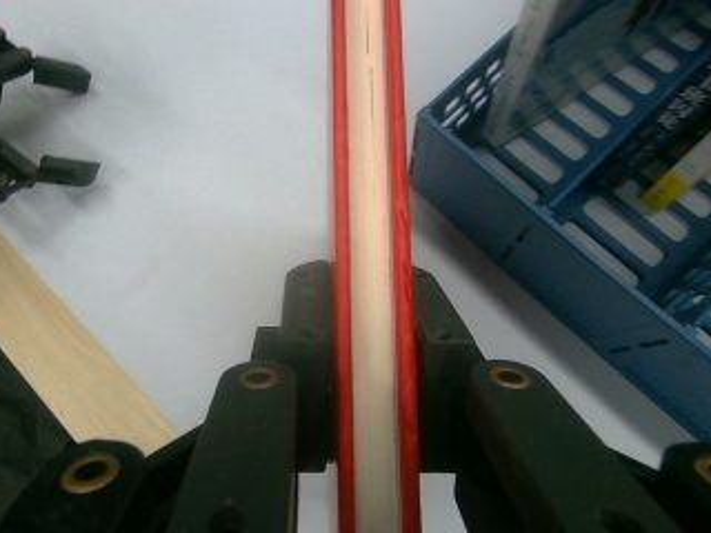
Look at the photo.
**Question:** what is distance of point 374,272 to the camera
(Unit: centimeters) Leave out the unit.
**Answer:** 8.1

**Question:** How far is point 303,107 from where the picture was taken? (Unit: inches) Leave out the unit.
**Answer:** 14.5

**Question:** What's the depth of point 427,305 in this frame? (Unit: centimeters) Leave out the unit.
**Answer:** 8.9

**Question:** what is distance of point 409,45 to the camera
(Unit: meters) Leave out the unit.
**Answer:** 0.378

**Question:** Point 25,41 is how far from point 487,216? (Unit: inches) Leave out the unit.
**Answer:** 16.5

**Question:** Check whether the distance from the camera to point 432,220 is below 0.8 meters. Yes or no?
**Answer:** yes

